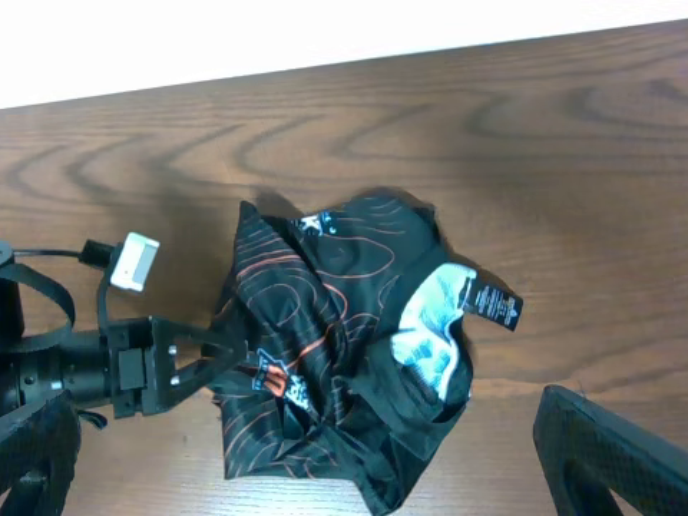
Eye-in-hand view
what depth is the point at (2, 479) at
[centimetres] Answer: 7.0cm.
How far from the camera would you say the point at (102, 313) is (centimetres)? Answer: 33.8cm.
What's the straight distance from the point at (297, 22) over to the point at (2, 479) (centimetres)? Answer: 46.3cm.
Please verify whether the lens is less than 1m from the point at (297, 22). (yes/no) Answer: Yes.
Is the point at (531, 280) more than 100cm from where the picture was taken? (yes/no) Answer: No.
